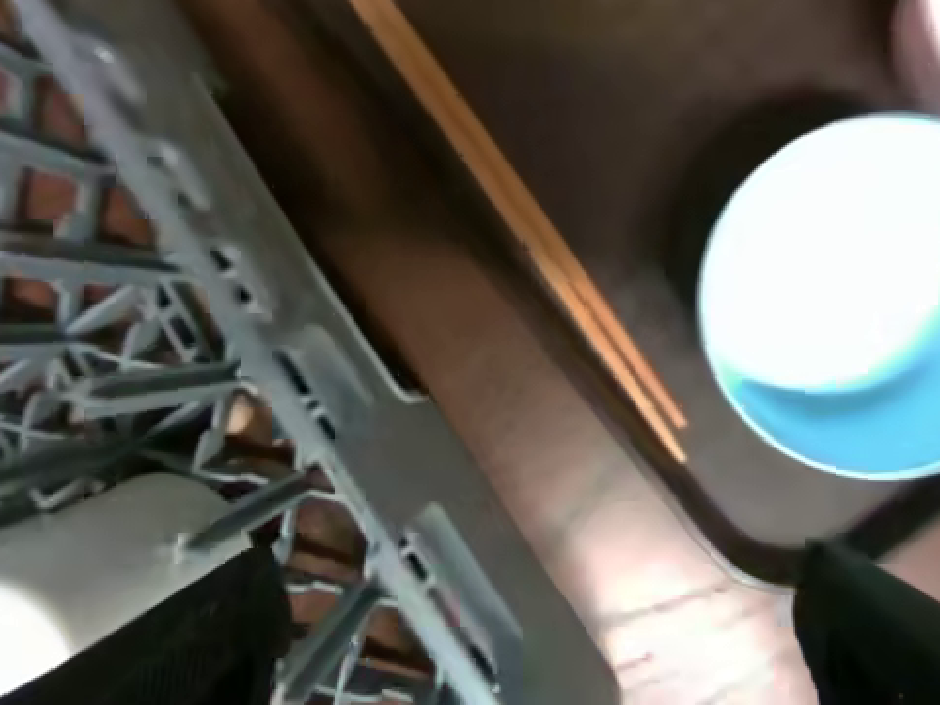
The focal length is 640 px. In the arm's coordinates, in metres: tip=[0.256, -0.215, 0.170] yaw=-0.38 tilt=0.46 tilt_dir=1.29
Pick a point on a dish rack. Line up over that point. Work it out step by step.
Dish rack: at (128, 343)
Spot straight below the gripper: (545, 436)
Error right in the image ≈ -0.168 m
Error up in the image ≈ 0.037 m
Image right, in the arm's axes = (cos(yaw), sin(yaw)) = (cos(-0.38), sin(-0.38)) = (0.929, -0.371)
Image up, in the arm's axes = (-sin(yaw), cos(yaw)) = (0.371, 0.929)
Move = error right × image right + error up × image up = -0.168 × (0.929, -0.371) + 0.037 × (0.371, 0.929) = (-0.142, 0.097) m
New position = tip + move = (0.256, -0.215) + (-0.142, 0.097) = (0.114, -0.118) m
Distance to move = √((-0.142)² + 0.097²) = 0.172 m
Lined up to begin with (within 0.02 m)? 0.172 ≥ 0.02, so no
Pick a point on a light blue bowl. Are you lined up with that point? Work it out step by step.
Light blue bowl: at (899, 429)
Spot straight below the gripper: (545, 436)
Error right in the image ≈ 0.132 m
Error up in the image ≈ 0.007 m
Image right, in the arm's axes = (cos(yaw), sin(yaw)) = (cos(-0.38), sin(-0.38)) = (0.929, -0.371)
Image up, in the arm's axes = (-sin(yaw), cos(yaw)) = (0.371, 0.929)
Move = error right × image right + error up × image up = 0.132 × (0.929, -0.371) + 0.007 × (0.371, 0.929) = (0.125, -0.042) m
New position = tip + move = (0.256, -0.215) + (0.125, -0.042) = (0.381, -0.257) m
Distance to move = √(0.125² + (-0.042)²) = 0.132 m
Lined up (within 0.02 m)? 0.132 ≥ 0.02, so no
